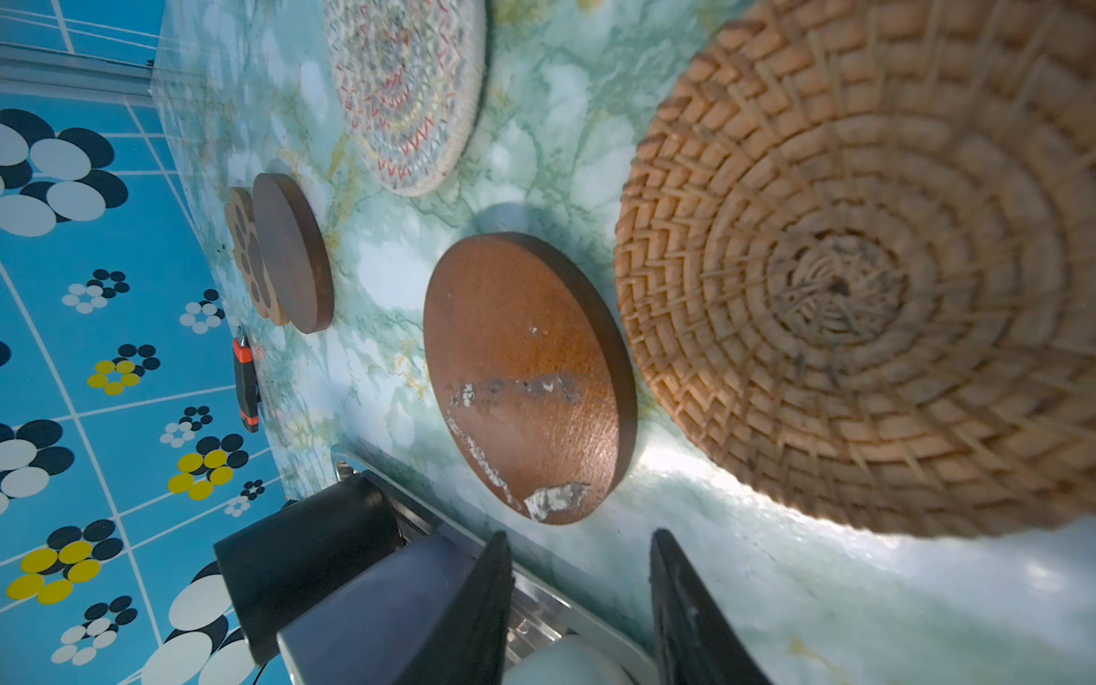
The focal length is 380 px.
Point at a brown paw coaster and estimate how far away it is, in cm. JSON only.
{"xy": [527, 355], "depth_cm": 13.6}
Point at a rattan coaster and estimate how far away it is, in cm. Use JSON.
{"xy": [858, 236], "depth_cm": 7.3}
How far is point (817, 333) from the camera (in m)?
0.082
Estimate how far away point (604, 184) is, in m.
0.110
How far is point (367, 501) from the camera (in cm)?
29.5
